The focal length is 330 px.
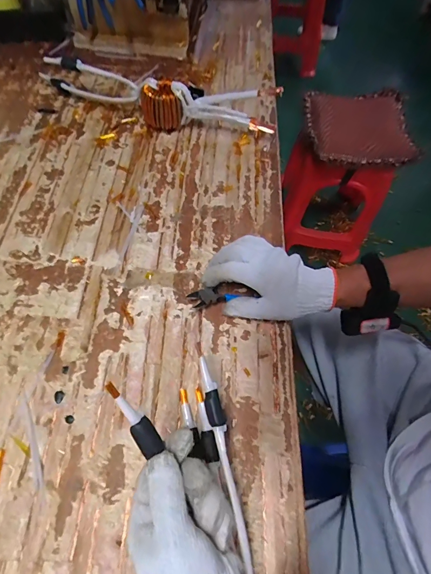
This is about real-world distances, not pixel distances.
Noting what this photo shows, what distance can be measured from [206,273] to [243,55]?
2.048 feet

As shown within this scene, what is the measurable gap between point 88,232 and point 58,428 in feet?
0.902

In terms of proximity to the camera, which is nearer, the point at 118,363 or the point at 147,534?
the point at 147,534

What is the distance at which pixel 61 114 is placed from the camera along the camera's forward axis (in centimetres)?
62.4

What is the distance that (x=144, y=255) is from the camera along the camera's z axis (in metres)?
0.479

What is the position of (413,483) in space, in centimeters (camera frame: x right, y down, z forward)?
(24.2, 24.0, 39.8)

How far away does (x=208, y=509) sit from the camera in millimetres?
259

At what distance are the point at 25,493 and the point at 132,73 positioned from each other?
0.747 metres

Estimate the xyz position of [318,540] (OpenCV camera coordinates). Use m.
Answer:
(0.128, 0.315, 0.406)

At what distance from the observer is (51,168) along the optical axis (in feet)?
1.819

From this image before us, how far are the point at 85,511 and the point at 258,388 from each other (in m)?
0.224

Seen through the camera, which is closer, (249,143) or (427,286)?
(427,286)

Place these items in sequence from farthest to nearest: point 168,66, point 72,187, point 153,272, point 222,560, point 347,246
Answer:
point 347,246 → point 168,66 → point 72,187 → point 153,272 → point 222,560

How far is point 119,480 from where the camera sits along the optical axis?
1.144ft

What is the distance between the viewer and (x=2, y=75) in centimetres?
66.8

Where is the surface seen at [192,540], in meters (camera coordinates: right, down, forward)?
(-0.016, 0.180, 0.231)

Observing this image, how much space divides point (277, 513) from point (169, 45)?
877 mm

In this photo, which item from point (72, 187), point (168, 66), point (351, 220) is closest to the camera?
point (72, 187)

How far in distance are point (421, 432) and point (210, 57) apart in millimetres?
821

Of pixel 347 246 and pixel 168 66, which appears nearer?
pixel 168 66

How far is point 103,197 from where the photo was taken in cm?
53.1

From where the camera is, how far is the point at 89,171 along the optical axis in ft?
1.827

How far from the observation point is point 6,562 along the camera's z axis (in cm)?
31.6
